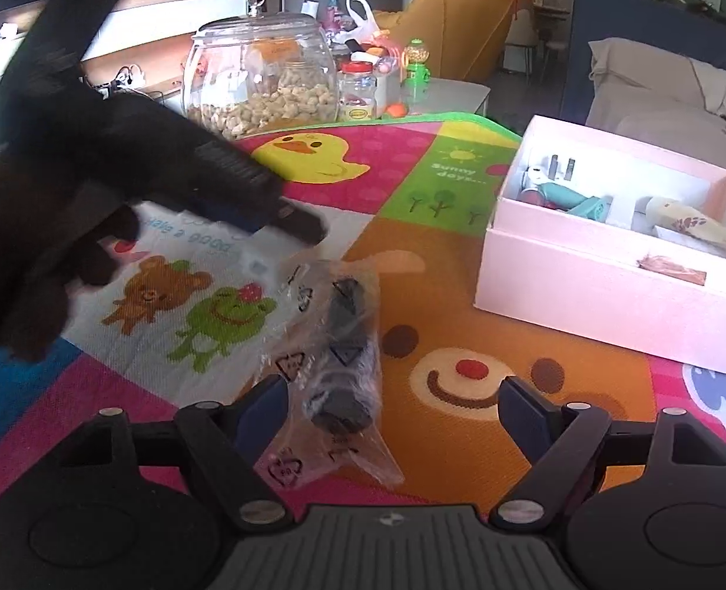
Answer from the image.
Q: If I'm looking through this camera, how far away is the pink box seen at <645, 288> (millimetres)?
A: 186 mm
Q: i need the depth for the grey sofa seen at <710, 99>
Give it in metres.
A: 1.320 m
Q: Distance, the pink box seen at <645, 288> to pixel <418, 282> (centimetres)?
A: 13.0 cm
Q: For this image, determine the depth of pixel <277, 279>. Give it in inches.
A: 10.4 in
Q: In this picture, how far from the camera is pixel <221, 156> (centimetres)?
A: 15.9 cm
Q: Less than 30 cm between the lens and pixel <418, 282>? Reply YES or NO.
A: YES
